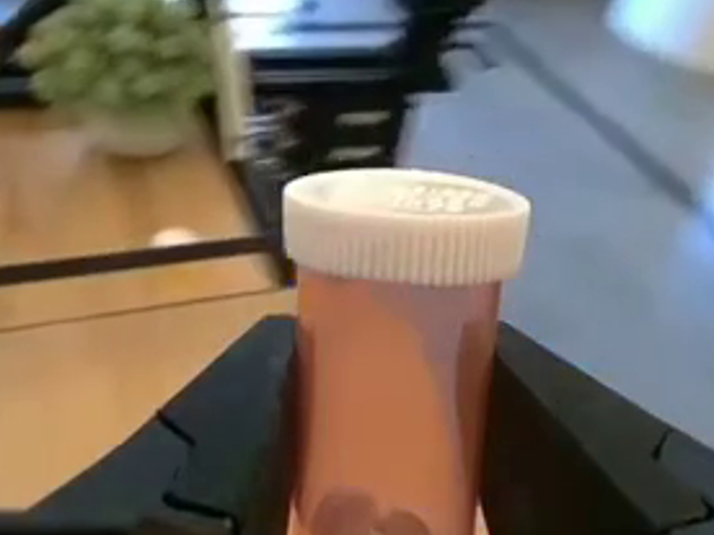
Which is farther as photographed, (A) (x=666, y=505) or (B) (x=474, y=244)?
(B) (x=474, y=244)

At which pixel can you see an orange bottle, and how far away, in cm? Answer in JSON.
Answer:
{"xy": [391, 419], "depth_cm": 9.8}

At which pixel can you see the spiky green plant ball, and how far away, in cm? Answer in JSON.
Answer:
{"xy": [115, 47], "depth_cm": 64.3}

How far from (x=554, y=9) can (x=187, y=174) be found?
2926mm

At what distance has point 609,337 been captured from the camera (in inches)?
72.07

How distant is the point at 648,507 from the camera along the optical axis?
6.3 cm

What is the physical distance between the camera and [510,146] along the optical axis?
240.8cm

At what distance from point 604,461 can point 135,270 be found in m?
0.600

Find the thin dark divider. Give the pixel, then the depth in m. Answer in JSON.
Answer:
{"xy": [115, 262], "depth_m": 0.641}

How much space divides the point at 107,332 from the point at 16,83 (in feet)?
1.023

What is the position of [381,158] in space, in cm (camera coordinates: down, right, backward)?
(-12.7, 2.7, -96.8)

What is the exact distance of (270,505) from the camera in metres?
0.075

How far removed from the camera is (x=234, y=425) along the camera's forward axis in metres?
0.074

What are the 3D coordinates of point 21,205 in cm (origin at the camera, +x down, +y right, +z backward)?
(-5.1, -27.8, -67.7)

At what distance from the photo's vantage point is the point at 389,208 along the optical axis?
0.308 feet

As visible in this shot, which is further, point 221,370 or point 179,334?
point 179,334

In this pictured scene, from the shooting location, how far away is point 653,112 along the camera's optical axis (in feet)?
8.997

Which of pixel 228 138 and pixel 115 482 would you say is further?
pixel 228 138

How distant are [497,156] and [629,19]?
122.3 centimetres

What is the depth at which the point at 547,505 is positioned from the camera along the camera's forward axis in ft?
0.261
